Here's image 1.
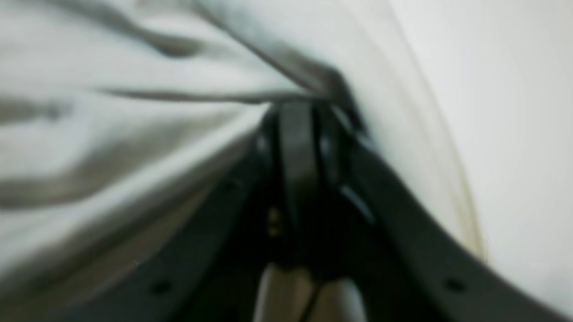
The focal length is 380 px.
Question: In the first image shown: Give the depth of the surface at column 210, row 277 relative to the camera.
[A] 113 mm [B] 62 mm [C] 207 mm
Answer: [B] 62 mm

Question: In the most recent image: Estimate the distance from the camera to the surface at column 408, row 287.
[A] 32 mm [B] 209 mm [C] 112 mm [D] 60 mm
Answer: [D] 60 mm

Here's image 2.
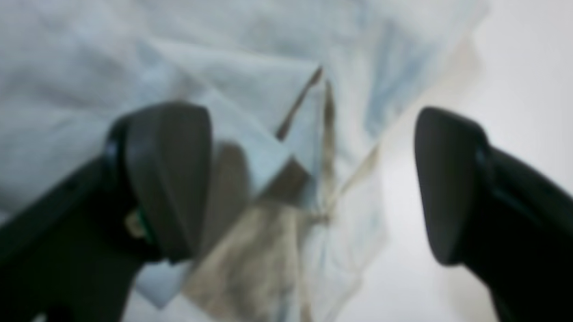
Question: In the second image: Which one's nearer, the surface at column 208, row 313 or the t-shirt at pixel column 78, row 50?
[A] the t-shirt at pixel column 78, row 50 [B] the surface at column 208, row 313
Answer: [A] the t-shirt at pixel column 78, row 50

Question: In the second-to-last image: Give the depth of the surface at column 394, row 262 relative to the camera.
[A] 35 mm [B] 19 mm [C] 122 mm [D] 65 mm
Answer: [D] 65 mm

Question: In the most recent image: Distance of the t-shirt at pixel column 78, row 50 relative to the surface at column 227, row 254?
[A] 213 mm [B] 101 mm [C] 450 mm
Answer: [B] 101 mm

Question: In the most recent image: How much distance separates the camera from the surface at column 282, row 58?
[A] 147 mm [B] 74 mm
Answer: [A] 147 mm

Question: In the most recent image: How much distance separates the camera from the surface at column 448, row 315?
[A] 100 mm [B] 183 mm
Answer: [B] 183 mm

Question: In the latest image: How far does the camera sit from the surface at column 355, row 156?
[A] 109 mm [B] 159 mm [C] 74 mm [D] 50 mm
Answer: [B] 159 mm

